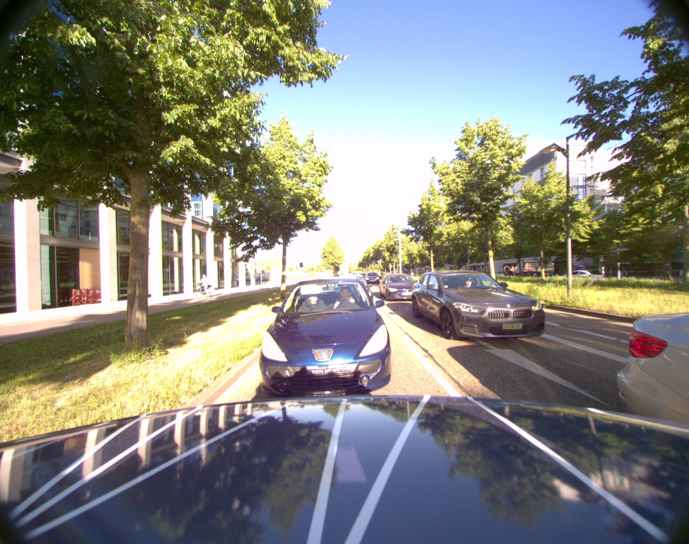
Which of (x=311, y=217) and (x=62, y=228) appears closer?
(x=311, y=217)

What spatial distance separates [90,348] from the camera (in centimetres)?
572

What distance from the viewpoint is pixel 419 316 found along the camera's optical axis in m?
7.40

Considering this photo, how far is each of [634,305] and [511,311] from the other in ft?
24.8

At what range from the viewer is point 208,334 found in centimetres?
679

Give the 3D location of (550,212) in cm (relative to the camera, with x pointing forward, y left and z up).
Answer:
(2316, -1958, 593)

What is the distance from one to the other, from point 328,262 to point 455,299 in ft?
131

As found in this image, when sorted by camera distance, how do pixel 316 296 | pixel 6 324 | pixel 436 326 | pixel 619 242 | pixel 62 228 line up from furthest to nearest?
pixel 619 242
pixel 62 228
pixel 6 324
pixel 436 326
pixel 316 296

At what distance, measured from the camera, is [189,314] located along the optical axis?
33.3 ft

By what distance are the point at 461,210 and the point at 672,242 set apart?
914 inches

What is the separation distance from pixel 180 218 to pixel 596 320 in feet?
41.2

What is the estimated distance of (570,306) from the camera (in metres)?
8.41

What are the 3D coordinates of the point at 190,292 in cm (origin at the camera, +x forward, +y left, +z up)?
(2235, 1435, -161)

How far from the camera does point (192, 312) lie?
10.9m

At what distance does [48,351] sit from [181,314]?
16.5 ft

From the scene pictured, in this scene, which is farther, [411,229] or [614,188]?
[411,229]

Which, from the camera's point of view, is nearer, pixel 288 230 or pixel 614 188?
pixel 614 188

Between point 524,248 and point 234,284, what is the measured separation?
47620 mm

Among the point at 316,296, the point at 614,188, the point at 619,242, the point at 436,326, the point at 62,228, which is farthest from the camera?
the point at 619,242

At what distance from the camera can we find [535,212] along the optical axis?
75.3ft

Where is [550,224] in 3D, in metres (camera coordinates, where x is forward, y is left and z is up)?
(23.10, -19.54, 4.78)

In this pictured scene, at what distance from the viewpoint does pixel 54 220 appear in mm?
13685

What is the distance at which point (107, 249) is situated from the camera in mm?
14708
